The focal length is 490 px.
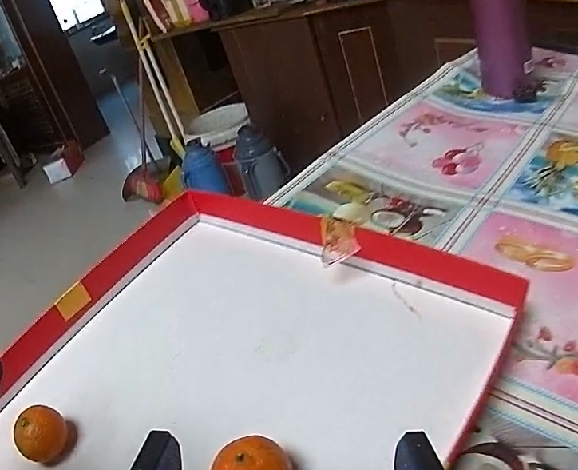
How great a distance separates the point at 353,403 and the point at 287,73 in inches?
58.19

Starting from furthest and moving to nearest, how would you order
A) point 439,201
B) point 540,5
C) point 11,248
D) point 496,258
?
point 11,248
point 540,5
point 439,201
point 496,258

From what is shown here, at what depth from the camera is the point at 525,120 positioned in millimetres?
425

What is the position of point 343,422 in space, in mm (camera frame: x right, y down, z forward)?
(26, 86, 215)

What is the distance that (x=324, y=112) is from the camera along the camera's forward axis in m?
1.573

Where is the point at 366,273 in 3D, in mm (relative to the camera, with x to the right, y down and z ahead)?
(47, 23, 295)

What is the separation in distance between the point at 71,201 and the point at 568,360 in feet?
9.326

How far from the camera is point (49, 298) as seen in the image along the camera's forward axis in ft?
6.103

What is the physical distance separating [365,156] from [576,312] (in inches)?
9.13

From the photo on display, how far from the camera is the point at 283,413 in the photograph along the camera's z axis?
0.226m

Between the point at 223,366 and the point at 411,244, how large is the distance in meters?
0.123

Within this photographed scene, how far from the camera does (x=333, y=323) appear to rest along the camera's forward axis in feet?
0.880

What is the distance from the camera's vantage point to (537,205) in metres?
0.317

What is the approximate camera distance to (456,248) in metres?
0.305

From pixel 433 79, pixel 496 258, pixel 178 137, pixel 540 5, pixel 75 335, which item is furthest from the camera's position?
pixel 178 137

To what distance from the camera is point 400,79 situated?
1486mm

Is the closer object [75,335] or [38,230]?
[75,335]

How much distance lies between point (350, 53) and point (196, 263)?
1.271 m

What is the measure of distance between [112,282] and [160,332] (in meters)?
0.066

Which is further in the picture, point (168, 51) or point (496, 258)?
point (168, 51)

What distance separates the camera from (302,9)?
4.622ft

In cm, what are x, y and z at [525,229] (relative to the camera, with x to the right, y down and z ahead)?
(15.6, -0.8, 30.0)

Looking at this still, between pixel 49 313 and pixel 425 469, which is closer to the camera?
pixel 425 469
